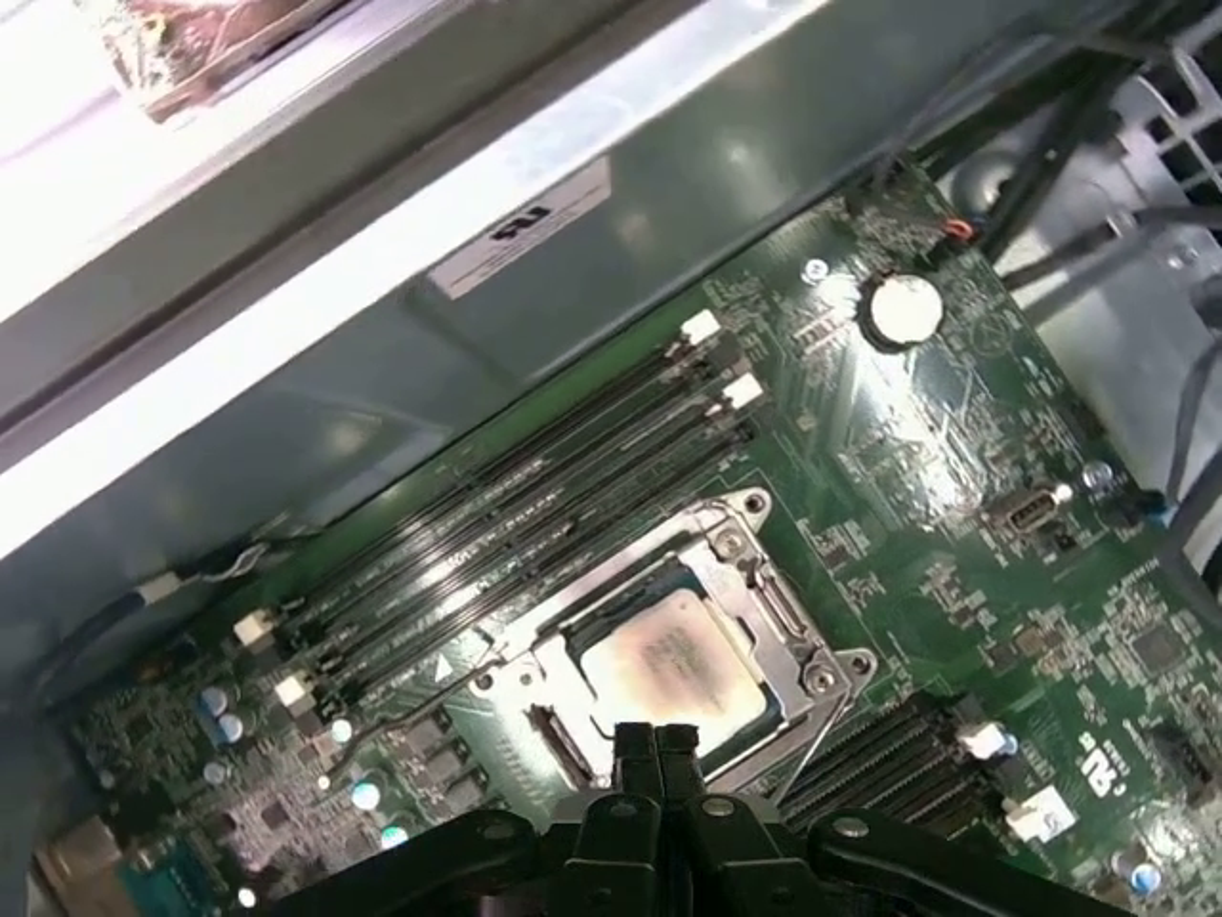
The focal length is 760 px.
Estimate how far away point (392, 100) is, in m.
0.072
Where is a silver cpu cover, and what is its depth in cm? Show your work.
Pixel: (684, 629)
Endpoints: (554, 754), (795, 599)
Span in pixels = sqrt((795 - 554)**2 + (754 - 599)**2) = 287 px
True span ~ 8.2 cm
Depth = focal length * true span / span in pixels = 760 * 8.2 / 287 = 21.7 cm
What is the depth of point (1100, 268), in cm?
23.3
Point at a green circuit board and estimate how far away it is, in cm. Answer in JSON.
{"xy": [892, 459], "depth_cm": 21.9}
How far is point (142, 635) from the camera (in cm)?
20.2
